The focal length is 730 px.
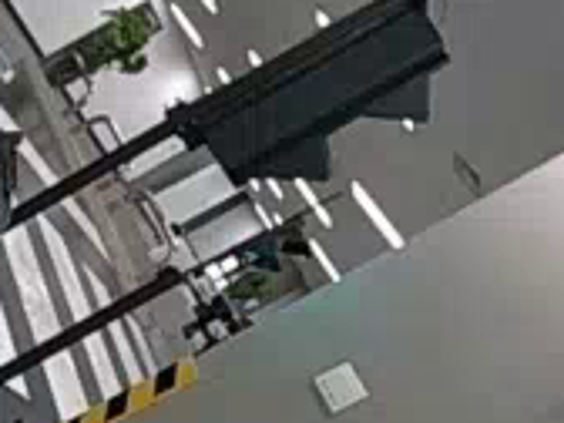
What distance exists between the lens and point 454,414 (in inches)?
87.72

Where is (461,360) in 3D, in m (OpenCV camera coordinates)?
(0.518, 0.445, 2.310)

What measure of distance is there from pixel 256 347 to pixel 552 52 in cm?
187.4

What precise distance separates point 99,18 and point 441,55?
15.868ft

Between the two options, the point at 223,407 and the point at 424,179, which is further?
the point at 424,179

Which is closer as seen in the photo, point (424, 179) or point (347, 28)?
point (347, 28)

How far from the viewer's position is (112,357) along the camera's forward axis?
192.68 inches

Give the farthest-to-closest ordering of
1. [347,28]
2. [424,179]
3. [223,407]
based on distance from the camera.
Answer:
[424,179], [223,407], [347,28]

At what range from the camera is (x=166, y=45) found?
21.390 ft

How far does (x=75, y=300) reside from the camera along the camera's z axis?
494.6cm

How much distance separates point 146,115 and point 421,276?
4299 mm

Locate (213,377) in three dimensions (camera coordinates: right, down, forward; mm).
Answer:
(-233, 550, 2418)

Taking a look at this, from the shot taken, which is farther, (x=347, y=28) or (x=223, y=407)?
(x=223, y=407)

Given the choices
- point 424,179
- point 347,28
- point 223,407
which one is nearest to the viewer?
point 347,28

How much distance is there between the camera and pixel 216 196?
8.017 m

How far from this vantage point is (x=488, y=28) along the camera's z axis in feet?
12.131

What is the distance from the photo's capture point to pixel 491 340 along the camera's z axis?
2323 mm

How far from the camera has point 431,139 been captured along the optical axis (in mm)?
5091

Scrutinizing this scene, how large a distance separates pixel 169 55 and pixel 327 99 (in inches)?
184.67

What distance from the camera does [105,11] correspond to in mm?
6326

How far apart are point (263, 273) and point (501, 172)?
358.9 cm

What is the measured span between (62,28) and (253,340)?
15.232 ft

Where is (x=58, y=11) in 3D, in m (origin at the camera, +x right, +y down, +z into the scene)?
(-1.967, -1.773, 6.189)
